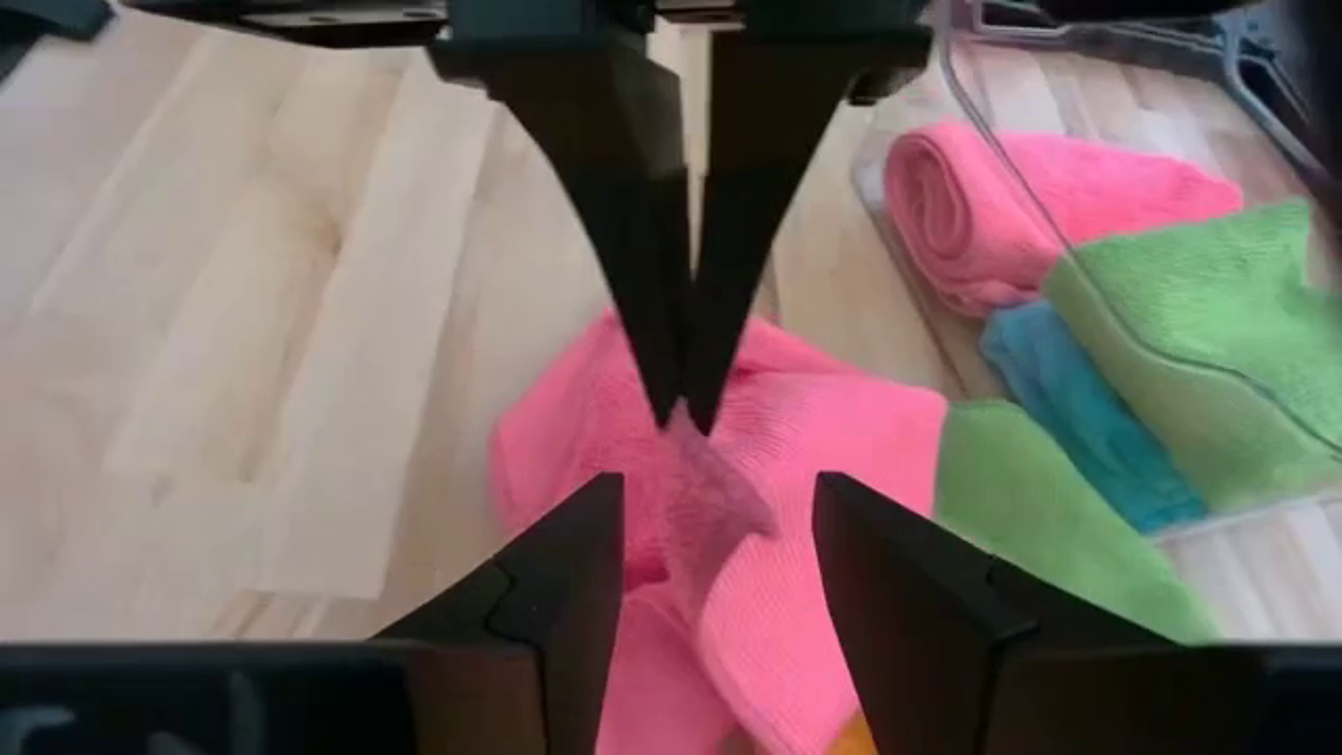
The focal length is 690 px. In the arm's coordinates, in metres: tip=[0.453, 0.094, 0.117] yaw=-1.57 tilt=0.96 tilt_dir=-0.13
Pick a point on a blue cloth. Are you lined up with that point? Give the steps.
Blue cloth: at (1070, 399)
Where the gripper would land, going straight down: (626, 657)
Error right in the picture: about 0.165 m
Error up in the picture: about 0.097 m
Picture right, in the arm's axes = (cos(yaw), sin(yaw)) = (cos(-1.57), sin(-1.57)) = (0.001, -1.000)
Picture up, in the arm's axes = (-sin(yaw), cos(yaw)) = (1.000, 0.001)
Move = error right * picture right + error up * picture up = 0.165 * (0.001, -1.000) + 0.097 * (1.000, 0.001) = (0.097, -0.165) m
New position = tip + move = (0.453, 0.094) + (0.097, -0.165) = (0.550, -0.071) m
Distance to move = sqrt(0.097^2 + (-0.165)^2) = 0.191 m
Lined up (within 0.02 m)? 0.191 >= 0.02, so no
